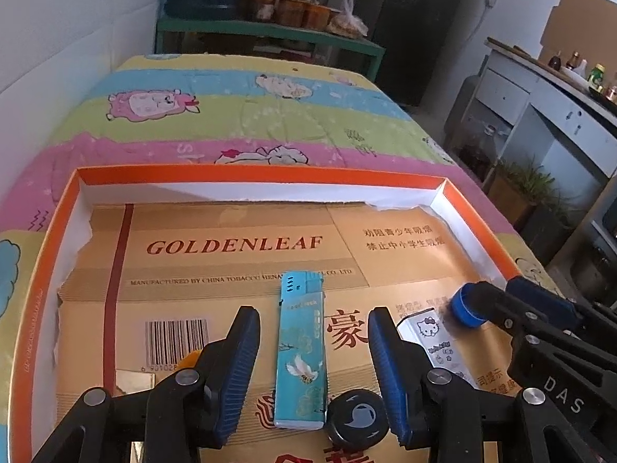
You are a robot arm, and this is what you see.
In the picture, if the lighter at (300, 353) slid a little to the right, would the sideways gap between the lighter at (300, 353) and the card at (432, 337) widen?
no
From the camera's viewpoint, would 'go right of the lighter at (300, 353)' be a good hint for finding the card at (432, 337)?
yes
